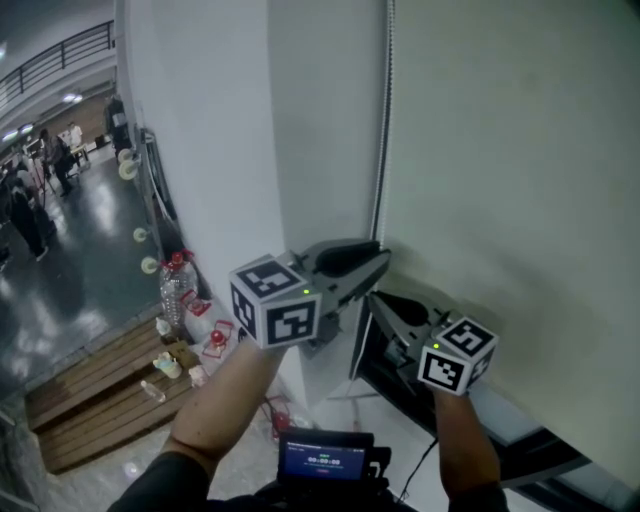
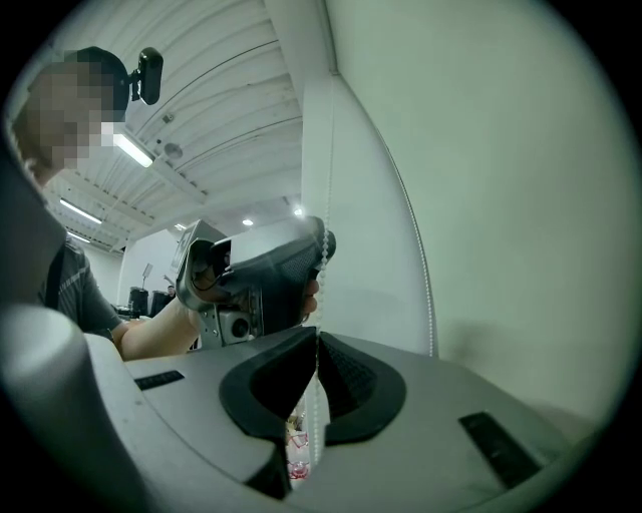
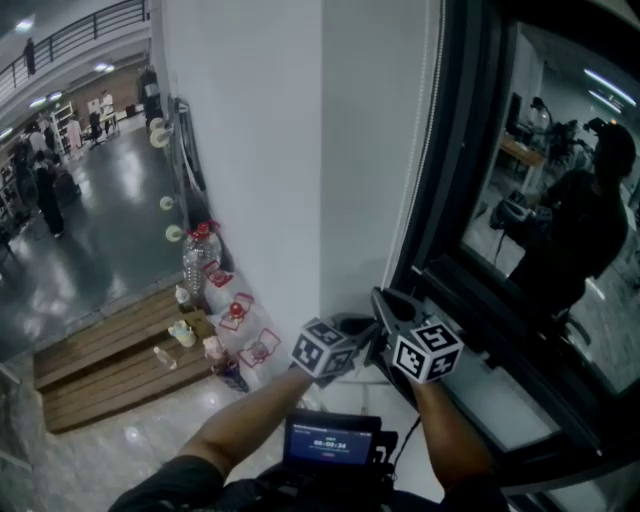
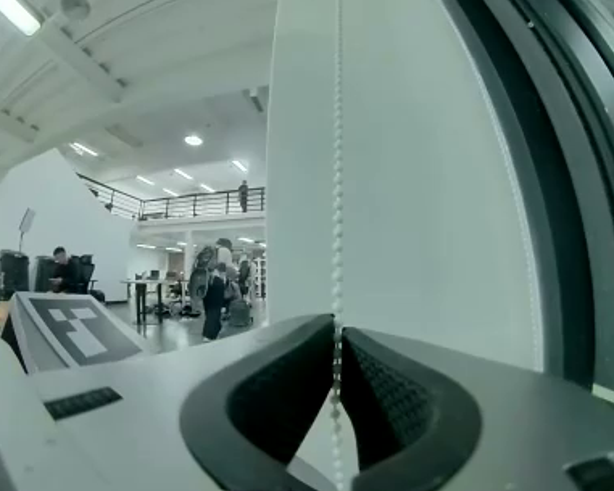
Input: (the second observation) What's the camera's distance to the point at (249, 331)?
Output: Around 0.136 meters.
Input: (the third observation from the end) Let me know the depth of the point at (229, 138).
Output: Somewhere near 1.092 meters.
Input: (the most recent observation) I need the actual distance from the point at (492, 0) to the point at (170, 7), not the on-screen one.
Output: 1.746 meters
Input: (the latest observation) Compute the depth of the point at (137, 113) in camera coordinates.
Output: Roughly 1.748 meters from the viewpoint.
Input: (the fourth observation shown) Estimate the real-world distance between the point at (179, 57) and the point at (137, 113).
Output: It's about 0.695 meters.
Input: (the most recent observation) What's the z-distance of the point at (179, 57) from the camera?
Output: Close to 1.380 meters.
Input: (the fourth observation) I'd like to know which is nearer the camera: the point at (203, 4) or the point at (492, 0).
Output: It looks like the point at (492, 0) is nearer.
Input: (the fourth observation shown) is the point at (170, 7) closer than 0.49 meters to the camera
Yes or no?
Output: no
